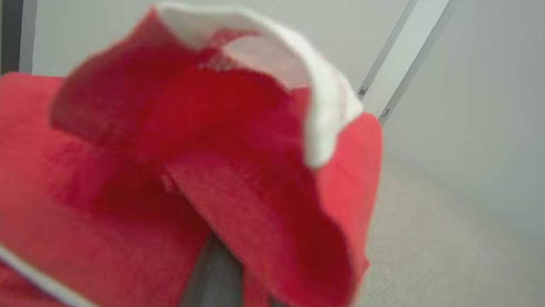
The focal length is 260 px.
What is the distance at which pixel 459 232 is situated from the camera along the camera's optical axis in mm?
443

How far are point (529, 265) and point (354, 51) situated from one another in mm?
763

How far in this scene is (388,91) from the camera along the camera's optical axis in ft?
3.451

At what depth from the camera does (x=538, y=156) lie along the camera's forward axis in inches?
26.60

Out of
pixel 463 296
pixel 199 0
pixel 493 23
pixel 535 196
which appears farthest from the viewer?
pixel 493 23

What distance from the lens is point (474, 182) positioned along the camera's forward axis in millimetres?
775

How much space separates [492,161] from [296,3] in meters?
0.730

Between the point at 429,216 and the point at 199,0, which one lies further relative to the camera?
the point at 199,0

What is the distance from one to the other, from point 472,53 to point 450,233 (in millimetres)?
662

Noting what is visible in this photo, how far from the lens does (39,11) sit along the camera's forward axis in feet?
1.210

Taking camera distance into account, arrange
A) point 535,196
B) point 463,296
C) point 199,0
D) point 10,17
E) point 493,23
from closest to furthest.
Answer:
1. point 463,296
2. point 10,17
3. point 199,0
4. point 535,196
5. point 493,23

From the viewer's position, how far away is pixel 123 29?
0.462 m

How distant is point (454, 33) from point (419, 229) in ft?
2.188

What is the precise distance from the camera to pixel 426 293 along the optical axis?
0.903 feet

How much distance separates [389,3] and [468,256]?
86.5 cm

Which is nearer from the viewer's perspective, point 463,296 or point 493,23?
point 463,296

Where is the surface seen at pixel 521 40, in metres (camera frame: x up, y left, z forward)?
(0.313, -0.691, 0.713)

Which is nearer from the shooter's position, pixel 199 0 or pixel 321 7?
pixel 199 0

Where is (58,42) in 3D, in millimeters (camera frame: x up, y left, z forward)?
(187, 362, 408)

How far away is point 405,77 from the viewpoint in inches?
37.62

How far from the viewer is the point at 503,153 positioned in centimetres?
76.6

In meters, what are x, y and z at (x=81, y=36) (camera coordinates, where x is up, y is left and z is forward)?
(0.204, 0.333, 0.424)

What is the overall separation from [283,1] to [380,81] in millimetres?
614
